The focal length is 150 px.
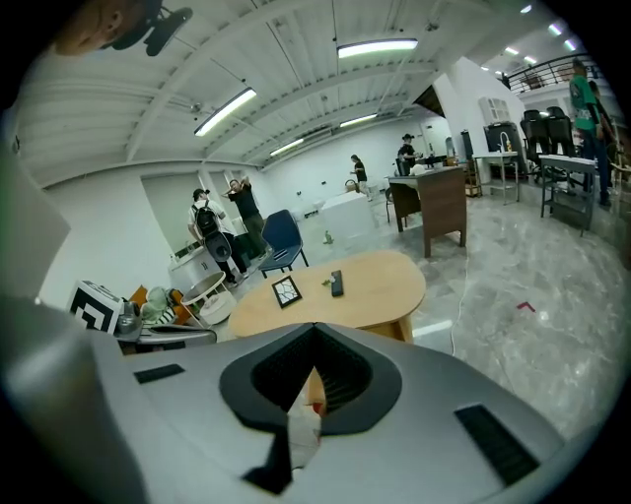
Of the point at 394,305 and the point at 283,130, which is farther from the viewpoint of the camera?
the point at 283,130

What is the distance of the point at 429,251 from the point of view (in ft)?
3.90

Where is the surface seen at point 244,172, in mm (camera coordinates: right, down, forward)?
(-2365, -2560, 4317)

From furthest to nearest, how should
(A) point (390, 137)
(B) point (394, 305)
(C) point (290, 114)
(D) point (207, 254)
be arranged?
(A) point (390, 137), (C) point (290, 114), (D) point (207, 254), (B) point (394, 305)

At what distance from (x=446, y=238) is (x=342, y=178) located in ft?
14.17

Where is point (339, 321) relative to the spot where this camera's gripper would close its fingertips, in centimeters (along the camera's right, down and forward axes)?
(9.3, 20.0, 37.9)

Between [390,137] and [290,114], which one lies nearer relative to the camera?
[290,114]

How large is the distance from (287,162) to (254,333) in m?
5.71

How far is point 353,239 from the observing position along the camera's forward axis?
227.5cm

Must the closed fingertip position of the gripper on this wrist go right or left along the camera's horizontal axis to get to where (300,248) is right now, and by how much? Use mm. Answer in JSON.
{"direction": "left", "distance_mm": 141}

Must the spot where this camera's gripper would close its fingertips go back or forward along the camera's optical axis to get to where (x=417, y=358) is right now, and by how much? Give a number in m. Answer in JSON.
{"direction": "back", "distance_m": 0.056}

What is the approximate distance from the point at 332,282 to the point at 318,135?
5.43 m

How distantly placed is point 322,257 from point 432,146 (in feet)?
18.30

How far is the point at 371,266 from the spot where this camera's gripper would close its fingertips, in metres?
0.67

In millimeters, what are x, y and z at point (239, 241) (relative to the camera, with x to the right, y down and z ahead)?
(-1540, -161, 2798)

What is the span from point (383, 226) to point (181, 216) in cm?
374.6

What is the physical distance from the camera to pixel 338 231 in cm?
239.1

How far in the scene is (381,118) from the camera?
3.78m

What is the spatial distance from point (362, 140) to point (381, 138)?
2.199 feet

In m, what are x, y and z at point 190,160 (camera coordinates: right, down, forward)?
(-2.839, -2.029, 2.471)

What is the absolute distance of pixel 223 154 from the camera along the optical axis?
3.26 m

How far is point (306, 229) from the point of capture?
154.74 inches

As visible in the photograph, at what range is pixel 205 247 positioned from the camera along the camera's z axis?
2.09 metres

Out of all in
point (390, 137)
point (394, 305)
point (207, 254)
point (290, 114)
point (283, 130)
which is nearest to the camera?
point (394, 305)

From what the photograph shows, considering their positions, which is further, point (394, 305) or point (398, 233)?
point (398, 233)

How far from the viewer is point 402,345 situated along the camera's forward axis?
0.07 m

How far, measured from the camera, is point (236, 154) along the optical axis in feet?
12.01
